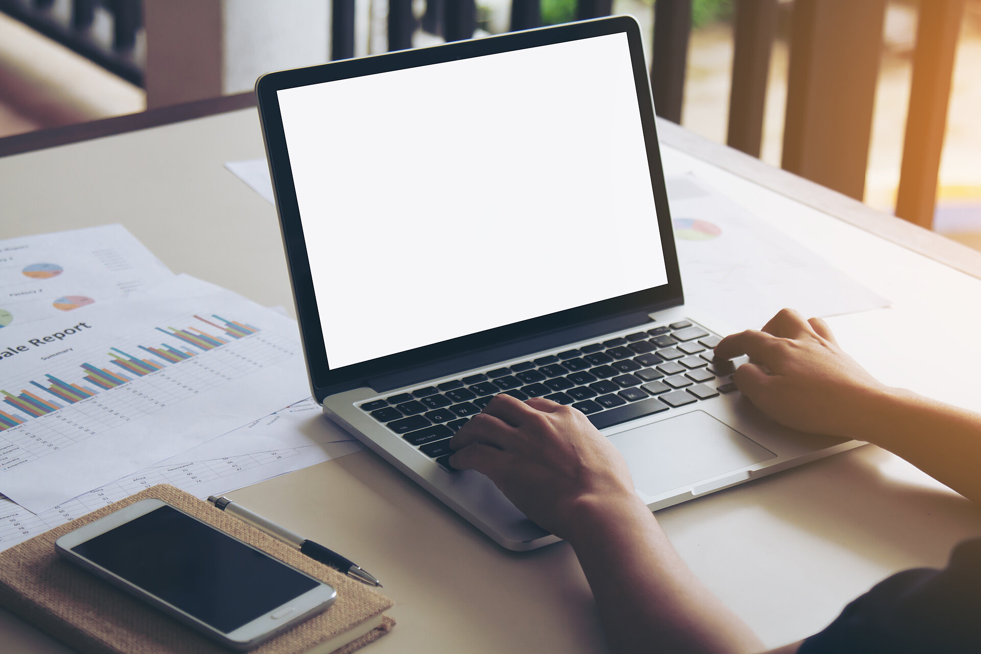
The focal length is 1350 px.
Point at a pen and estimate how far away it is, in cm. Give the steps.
Position in the image: (294, 540)
Opposite edges: (210, 497), (379, 583)
Apparent span = √((379 - 210)² + (583 - 497)²) = 190 px
Physical span ≈ 10.6 cm
Distance = focal length × physical span / apparent span = 1350 × 10.6 / 190 = 75.3 cm
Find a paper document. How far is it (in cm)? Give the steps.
Position in the image: (751, 265)
Opposite edges: (671, 217), (887, 306)
Apparent span = √((887 - 671)² + (306 - 217)²) = 234 px
Physical span ≈ 19.4 cm
Distance = focal length × physical span / apparent span = 1350 × 19.4 / 234 = 111.9 cm
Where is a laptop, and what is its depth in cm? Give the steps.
Position in the image: (501, 262)
Opposite edges: (315, 66), (717, 487)
Apparent span = √((717 - 315)² + (487 - 66)²) = 582 px
Physical span ≈ 39.1 cm
Distance = focal length × physical span / apparent span = 1350 × 39.1 / 582 = 90.7 cm
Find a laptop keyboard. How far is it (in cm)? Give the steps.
Position in the image: (569, 381)
Opposite edges: (372, 417), (728, 361)
Apparent span = √((728 - 372)² + (417 - 361)²) = 360 px
Physical span ≈ 23.9 cm
Distance = focal length × physical span / apparent span = 1350 × 23.9 / 360 = 89.6 cm
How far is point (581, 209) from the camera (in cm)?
96.2
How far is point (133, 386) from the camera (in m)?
0.924
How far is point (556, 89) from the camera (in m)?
0.956
